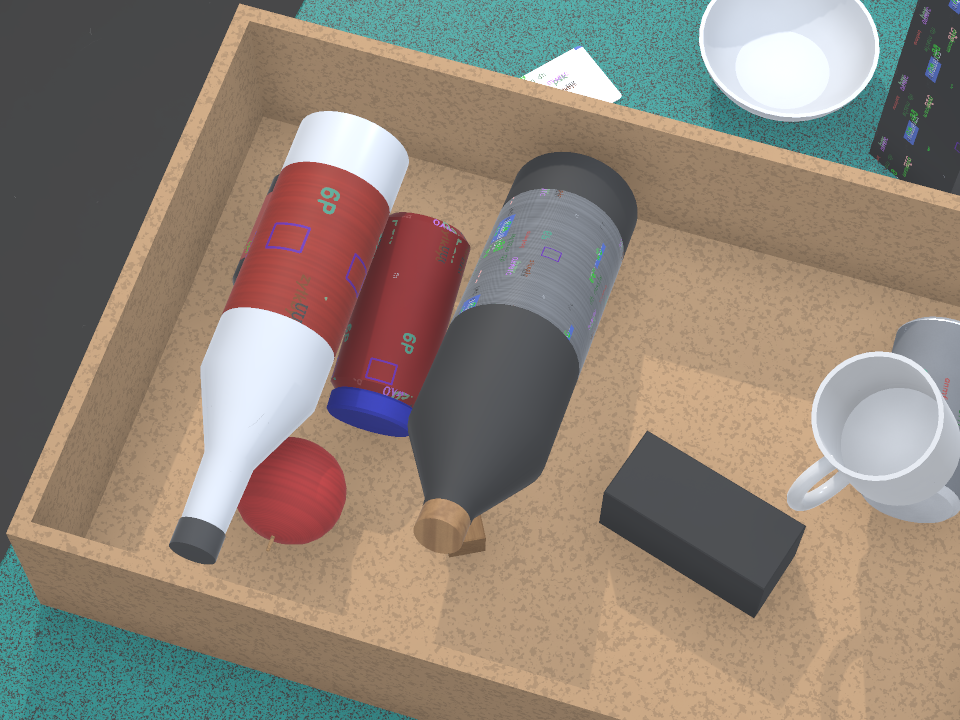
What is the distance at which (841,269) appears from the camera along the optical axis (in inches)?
59.37

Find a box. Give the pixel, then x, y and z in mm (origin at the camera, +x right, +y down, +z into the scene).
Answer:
(700, 523), at (138, 102, 1374)

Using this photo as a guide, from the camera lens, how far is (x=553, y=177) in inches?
56.74

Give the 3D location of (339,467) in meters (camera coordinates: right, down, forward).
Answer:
(-0.089, 0.068, 1.393)

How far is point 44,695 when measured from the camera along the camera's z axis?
1.377 metres

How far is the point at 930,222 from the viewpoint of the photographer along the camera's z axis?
142.4 centimetres

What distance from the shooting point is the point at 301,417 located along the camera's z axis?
1.357m

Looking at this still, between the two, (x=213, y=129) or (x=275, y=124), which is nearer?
(x=213, y=129)

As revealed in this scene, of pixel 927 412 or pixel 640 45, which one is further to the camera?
pixel 640 45

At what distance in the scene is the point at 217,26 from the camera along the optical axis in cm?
273.4

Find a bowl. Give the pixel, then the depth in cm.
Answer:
(789, 54), 159.5 cm

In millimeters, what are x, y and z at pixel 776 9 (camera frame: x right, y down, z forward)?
(216, -256, 1600)

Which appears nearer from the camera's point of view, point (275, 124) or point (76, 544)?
point (76, 544)

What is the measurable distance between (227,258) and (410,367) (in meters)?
0.182

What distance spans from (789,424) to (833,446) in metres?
0.108

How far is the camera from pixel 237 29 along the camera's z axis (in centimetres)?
145.8

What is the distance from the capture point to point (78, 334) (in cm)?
254.0

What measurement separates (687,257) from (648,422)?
0.426 ft

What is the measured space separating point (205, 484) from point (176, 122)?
4.625 feet
